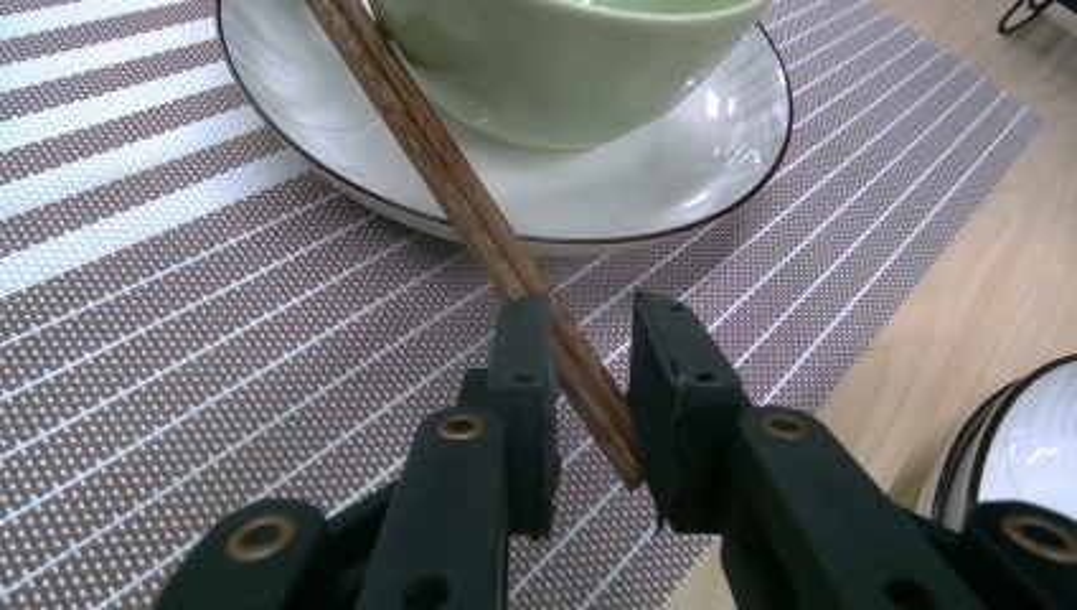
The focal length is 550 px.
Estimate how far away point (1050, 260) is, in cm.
22.5
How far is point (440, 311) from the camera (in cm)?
15.2
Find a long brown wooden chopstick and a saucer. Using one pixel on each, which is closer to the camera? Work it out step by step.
Long brown wooden chopstick: at (473, 212), depth ≈ 12.3 cm
Saucer: at (608, 196), depth ≈ 17.6 cm
Comparison: 12.3 < 17.6
Closer to the camera: long brown wooden chopstick
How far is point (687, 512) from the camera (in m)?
0.068
